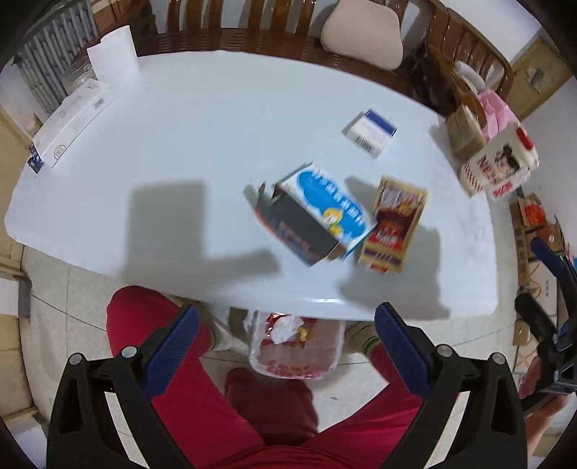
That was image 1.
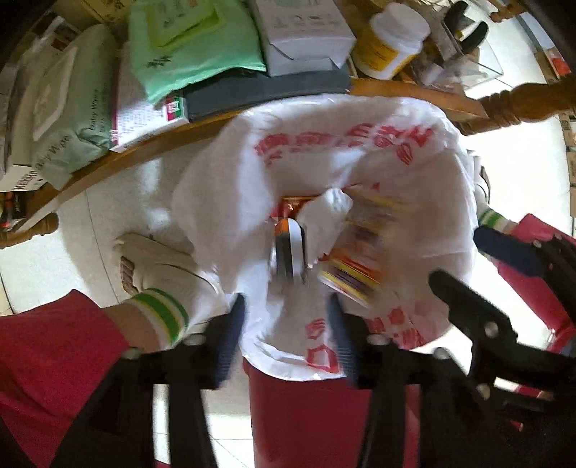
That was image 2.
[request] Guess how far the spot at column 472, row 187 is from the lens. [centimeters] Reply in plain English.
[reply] The camera is 13.8 cm from the spot at column 472, row 187.
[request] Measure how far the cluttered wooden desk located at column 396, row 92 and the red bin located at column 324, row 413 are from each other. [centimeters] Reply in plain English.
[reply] I get 36.5 cm.
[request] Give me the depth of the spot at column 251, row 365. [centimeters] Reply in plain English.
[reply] It's 31.0 cm away.
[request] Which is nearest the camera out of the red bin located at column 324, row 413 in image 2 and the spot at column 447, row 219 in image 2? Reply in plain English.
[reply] Pretty sure it's the spot at column 447, row 219 in image 2.
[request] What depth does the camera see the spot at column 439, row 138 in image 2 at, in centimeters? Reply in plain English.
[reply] 14.7 cm, roughly.
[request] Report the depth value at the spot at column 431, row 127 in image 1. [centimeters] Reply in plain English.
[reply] It's 36.7 cm away.
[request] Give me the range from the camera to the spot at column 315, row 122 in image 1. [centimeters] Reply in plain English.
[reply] It's roughly 30.3 cm from the lens.
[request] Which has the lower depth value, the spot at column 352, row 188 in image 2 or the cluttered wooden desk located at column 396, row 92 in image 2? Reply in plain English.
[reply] The cluttered wooden desk located at column 396, row 92 in image 2 is nearer.
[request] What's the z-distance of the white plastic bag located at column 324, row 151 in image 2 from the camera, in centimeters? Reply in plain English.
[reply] I'd say 22.0 cm.
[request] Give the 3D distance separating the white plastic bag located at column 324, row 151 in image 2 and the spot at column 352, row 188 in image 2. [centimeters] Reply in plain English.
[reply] They're about 12.6 cm apart.
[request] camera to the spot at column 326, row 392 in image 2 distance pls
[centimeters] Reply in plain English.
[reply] It's about 23.0 cm away.
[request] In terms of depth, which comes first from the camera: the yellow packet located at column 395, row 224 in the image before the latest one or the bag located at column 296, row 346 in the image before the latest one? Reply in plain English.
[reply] The yellow packet is the nearer one.
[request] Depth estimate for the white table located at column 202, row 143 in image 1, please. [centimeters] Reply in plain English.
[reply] I'd say 26.4 cm.
